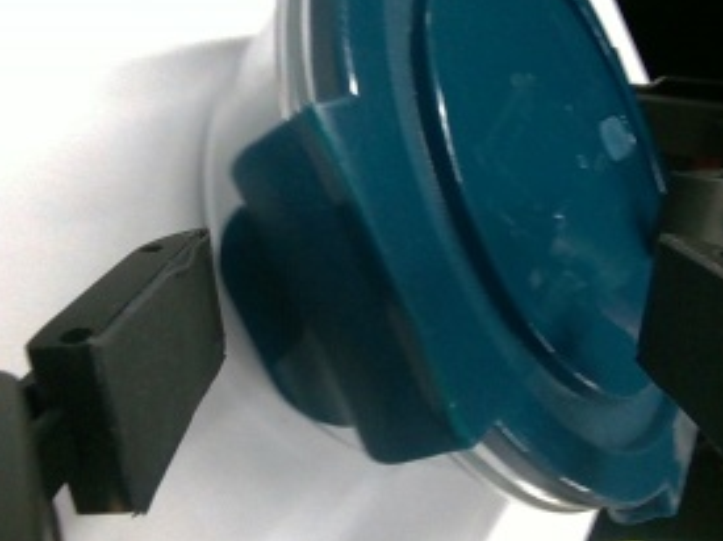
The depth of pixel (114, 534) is 10.2 cm.
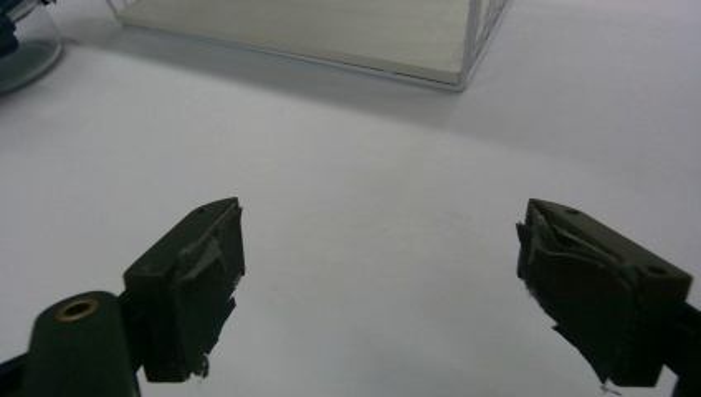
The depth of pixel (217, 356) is 17.1 cm.
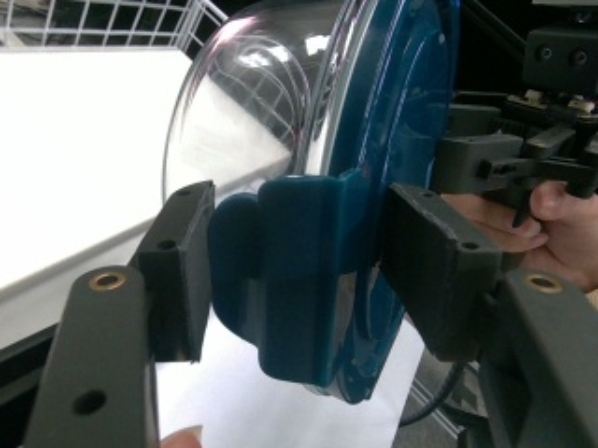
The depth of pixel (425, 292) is 9.3 cm.
